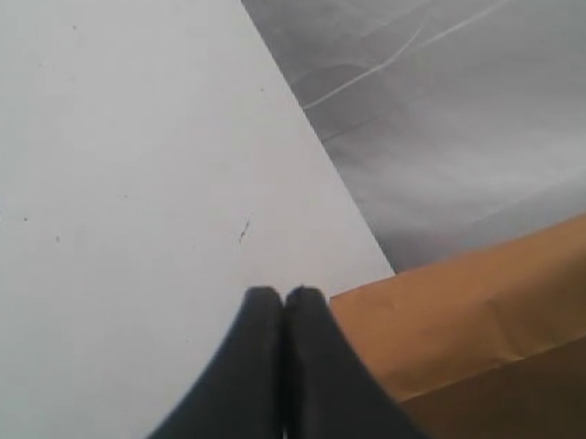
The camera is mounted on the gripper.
* **the spot at x=42, y=248 observed depth:** 0.327 m.
* **the spot at x=582, y=177 ↔ the spot at x=13, y=11 distance:** 0.679 m.
* **the spot at x=4, y=179 camera distance:** 0.320 m.
* **sensor-to-spot at x=95, y=308 distance:** 0.344 m.
* **foreground pick, the spot at x=582, y=177 vs the spot at x=13, y=11:** The spot at x=13, y=11.
* **which nearer the spot at x=372, y=78 vs the spot at x=571, y=238:** The spot at x=571, y=238.
